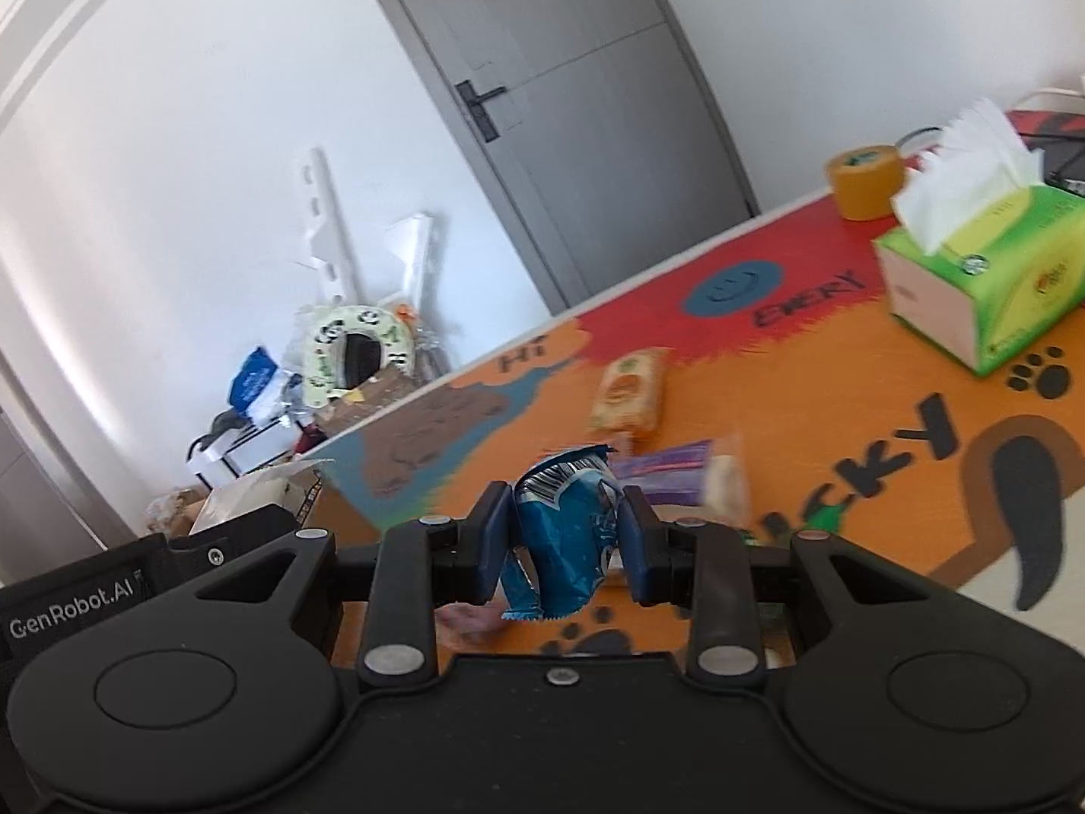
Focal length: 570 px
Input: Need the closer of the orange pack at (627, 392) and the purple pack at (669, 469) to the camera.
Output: The purple pack
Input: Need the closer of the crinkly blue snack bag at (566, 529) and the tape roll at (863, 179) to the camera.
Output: The crinkly blue snack bag
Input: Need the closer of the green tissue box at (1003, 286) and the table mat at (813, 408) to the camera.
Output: The green tissue box
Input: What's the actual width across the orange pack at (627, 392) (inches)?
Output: 1.8 inches
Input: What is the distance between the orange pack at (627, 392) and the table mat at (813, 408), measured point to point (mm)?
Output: 122 millimeters
